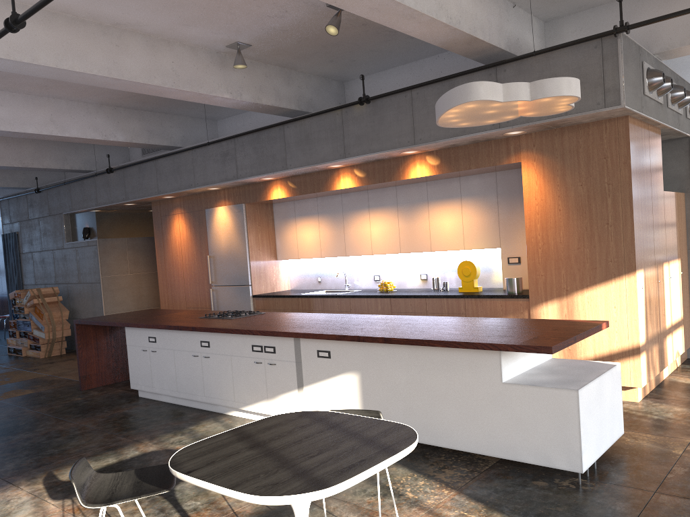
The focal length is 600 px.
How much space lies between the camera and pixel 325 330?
5.32 m

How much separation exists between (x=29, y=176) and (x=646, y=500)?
44.9 feet

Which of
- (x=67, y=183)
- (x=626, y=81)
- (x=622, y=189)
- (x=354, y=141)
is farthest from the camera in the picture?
(x=67, y=183)

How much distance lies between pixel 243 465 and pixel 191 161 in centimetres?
755

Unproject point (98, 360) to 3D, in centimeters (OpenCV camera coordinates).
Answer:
(-375, 123, 821)

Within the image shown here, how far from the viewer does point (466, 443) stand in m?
4.43

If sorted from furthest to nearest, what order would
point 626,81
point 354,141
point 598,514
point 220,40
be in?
point 354,141 → point 220,40 → point 626,81 → point 598,514

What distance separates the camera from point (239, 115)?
9.78 m

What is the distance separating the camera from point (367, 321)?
18.7ft

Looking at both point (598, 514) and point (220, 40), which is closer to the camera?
point (598, 514)

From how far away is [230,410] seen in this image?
20.7ft

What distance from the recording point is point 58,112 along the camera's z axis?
8.13 metres

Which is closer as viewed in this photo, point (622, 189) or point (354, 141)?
point (622, 189)

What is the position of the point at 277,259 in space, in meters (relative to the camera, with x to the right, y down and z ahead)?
(-1.47, -0.19, 9.47)

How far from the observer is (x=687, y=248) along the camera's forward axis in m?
7.30

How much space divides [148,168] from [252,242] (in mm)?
2273

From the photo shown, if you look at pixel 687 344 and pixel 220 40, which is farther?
pixel 687 344

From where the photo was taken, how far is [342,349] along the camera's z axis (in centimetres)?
514

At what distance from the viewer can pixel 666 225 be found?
653cm

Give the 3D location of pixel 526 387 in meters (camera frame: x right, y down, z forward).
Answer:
(1.07, 0.80, 4.09)

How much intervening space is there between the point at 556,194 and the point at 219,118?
6.19 meters

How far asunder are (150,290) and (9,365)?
8.91 ft

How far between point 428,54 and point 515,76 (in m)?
1.97
